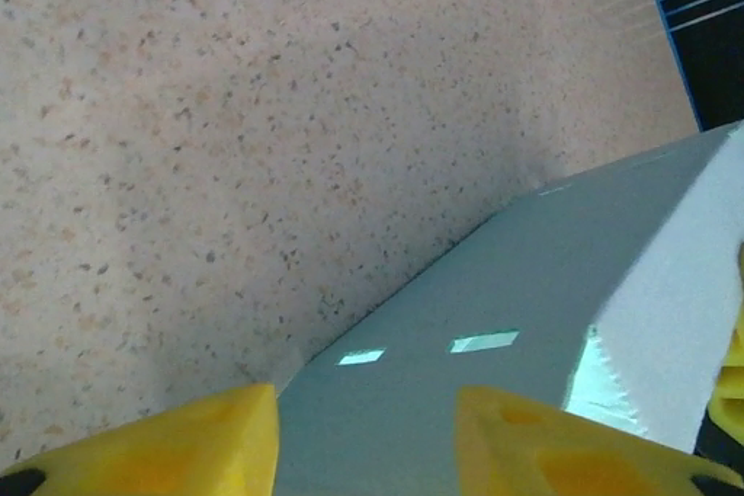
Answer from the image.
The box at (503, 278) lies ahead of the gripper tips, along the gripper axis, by 3 inches.
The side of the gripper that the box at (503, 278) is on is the right.
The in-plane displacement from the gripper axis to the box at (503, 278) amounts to 2 inches to the right and 1 inch down.
